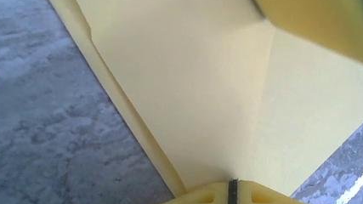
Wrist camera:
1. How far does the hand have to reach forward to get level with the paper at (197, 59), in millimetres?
Roughly 14 millimetres ahead of the tips.
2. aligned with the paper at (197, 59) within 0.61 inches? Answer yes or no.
No
